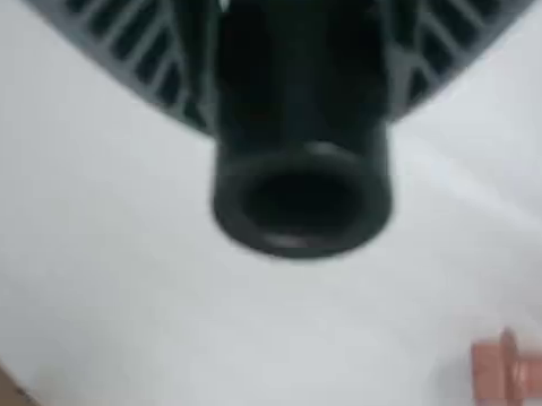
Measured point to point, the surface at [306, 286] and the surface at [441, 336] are 73 millimeters apart.
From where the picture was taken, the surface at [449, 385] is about 258 millimeters away.
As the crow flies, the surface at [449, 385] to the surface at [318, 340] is 71 millimeters.
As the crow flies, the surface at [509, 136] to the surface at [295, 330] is 144 millimeters.
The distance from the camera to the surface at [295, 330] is 251 millimeters.
